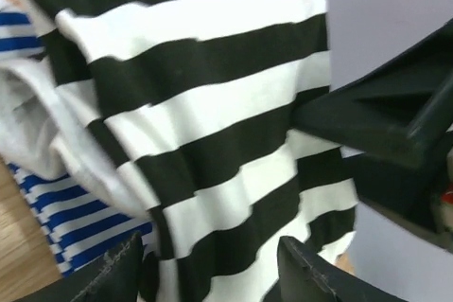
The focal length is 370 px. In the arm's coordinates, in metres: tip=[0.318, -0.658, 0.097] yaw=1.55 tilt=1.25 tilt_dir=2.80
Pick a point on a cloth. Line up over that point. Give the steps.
Cloth: at (80, 226)
Going straight down, the gripper lands at: (205, 244)
Error right in the image ~ -0.033 m
Error up in the image ~ 0.009 m
Image right, in the arm's axes = (cos(yaw), sin(yaw)) = (cos(1.55), sin(1.55)) = (0.021, 1.000)
Image up, in the arm's axes = (-sin(yaw), cos(yaw)) = (-1.000, 0.021)
Move = error right * image right + error up * image up = -0.033 * (0.021, 1.000) + 0.009 * (-1.000, 0.021) = (-0.010, -0.033) m
Goal = tip + move = (0.318, -0.658) + (-0.010, -0.033) = (0.308, -0.691) m
Length of the move = sqrt((-0.010)**2 + (-0.033)**2) = 0.034 m
Lined up to begin with (within 0.02 m)? 0.034 >= 0.02, so no
